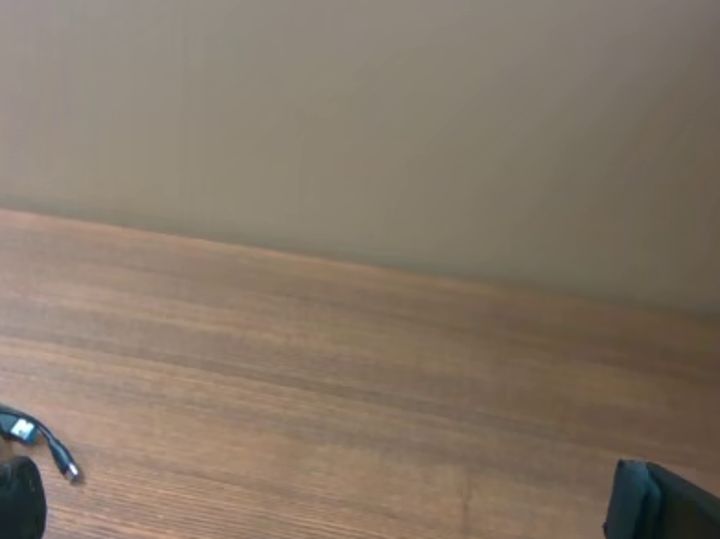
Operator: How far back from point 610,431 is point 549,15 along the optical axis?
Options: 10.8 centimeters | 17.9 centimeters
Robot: 10.8 centimeters
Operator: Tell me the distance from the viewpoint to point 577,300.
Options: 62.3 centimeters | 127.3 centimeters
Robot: 62.3 centimeters
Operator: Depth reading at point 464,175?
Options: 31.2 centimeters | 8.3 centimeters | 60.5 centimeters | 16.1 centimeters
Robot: 60.5 centimeters
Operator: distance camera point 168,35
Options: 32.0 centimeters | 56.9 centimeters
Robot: 56.9 centimeters
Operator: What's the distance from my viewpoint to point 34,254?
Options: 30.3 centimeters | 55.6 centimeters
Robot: 55.6 centimeters
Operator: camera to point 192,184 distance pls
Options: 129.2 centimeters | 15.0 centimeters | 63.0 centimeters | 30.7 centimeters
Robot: 63.0 centimeters
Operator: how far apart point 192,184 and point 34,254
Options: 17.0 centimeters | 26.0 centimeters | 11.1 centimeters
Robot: 17.0 centimeters
